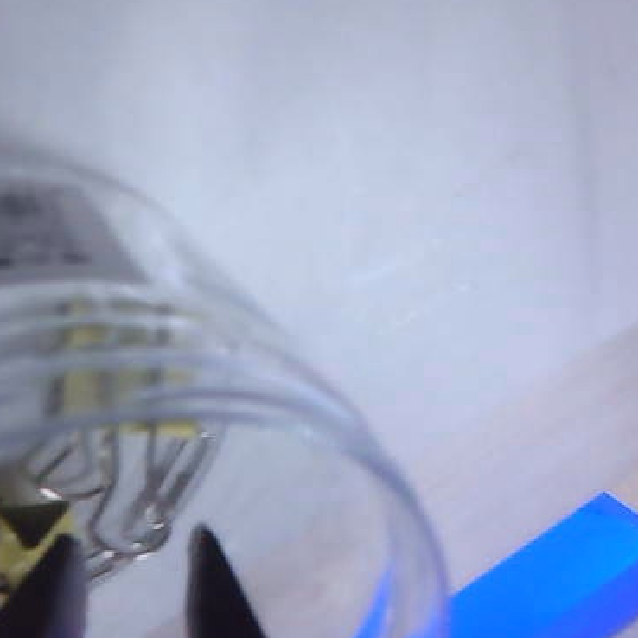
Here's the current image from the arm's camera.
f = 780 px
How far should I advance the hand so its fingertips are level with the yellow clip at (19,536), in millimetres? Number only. 27
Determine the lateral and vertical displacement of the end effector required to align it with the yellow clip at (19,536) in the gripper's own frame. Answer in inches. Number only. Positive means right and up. -1.0, -1.1
